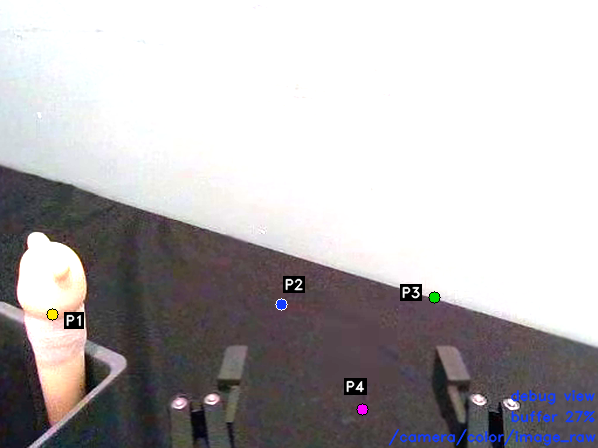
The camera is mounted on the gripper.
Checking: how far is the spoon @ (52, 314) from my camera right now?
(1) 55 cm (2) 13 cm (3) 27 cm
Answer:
(2)
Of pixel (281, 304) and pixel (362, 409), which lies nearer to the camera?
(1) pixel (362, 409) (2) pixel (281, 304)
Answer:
(1)
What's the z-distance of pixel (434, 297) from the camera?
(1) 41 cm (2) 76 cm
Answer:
(1)
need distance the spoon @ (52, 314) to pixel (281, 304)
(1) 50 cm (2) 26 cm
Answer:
(2)
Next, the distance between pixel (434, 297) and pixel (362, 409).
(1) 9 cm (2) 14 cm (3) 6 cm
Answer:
(2)
